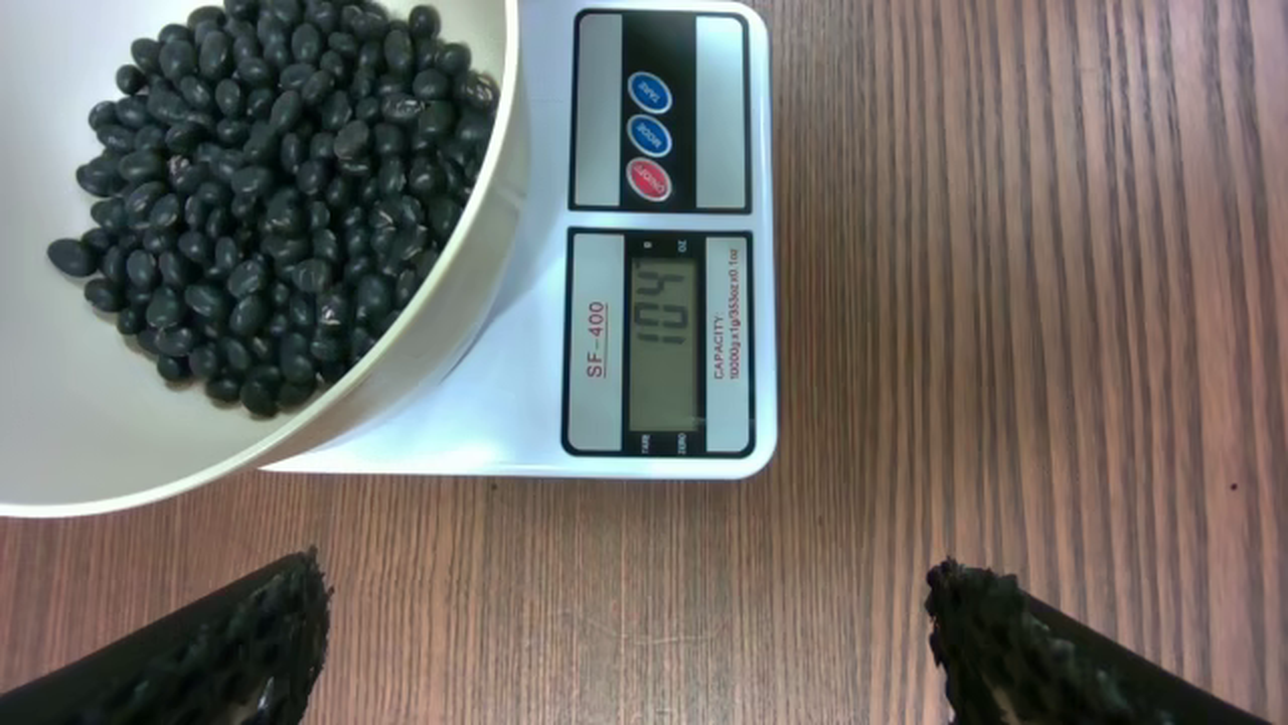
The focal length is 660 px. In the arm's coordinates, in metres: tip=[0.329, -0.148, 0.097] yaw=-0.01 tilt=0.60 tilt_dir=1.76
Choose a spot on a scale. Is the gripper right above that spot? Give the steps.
Scale: pixel (610, 383)
Going straight down, the gripper lands at: (689, 521)
Gap right in the picture ≈ -0.021 m
Gap up in the picture ≈ 0.041 m
Picture right, in the arm's axes = (cos(yaw), sin(yaw)) = (cos(-0.01), sin(-0.01)) = (1.000, -0.010)
Picture up, in the arm's axes = (-sin(yaw), cos(yaw)) = (0.010, 1.000)
Move = gap right × picture right + gap up × picture up = -0.021 × (1.000, -0.010) + 0.041 × (0.010, 1.000) = (-0.021, 0.041) m
Goal = tip + move = (0.329, -0.148) + (-0.021, 0.041) = (0.308, -0.107) m
Length of the move = √((-0.021)² + 0.041²) = 0.046 m
Lined up (within 0.02 m)? 0.046 ≥ 0.02, so no
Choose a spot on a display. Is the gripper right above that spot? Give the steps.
Display: pixel (665, 278)
Going straight down, the gripper lands at: (689, 521)
Gap right in the picture ≈ -0.007 m
Gap up in the picture ≈ 0.072 m
Picture right, in the arm's axes = (cos(yaw), sin(yaw)) = (cos(-0.01), sin(-0.01)) = (1.000, -0.010)
Picture up, in the arm's axes = (-sin(yaw), cos(yaw)) = (0.010, 1.000)
Move = gap right × picture right + gap up × picture up = -0.007 × (1.000, -0.010) + 0.072 × (0.010, 1.000) = (-0.006, 0.072) m
Goal = tip + move = (0.329, -0.148) + (-0.006, 0.072) = (0.323, -0.076) m
Length of the move = √((-0.006)² + 0.072²) = 0.072 m
Lined up (within 0.02 m)? 0.072 ≥ 0.02, so no
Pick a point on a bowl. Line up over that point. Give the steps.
Bowl: pixel (117, 440)
Going straight down, the gripper lands at: (689, 521)
Gap right in the picture ≈ -0.135 m
Gap up in the picture ≈ 0.022 m
Picture right, in the arm's axes = (cos(yaw), sin(yaw)) = (cos(-0.01), sin(-0.01)) = (1.000, -0.010)
Picture up, in the arm's axes = (-sin(yaw), cos(yaw)) = (0.010, 1.000)
Move = gap right × picture right + gap up × picture up = -0.135 × (1.000, -0.010) + 0.022 × (0.010, 1.000) = (-0.135, 0.023) m
Goal = tip + move = (0.329, -0.148) + (-0.135, 0.023) = (0.194, -0.125) m
Length of the move = √((-0.135)² + 0.023²) = 0.137 m
Already lined up (within 0.02 m)? 0.137 ≥ 0.02, so no
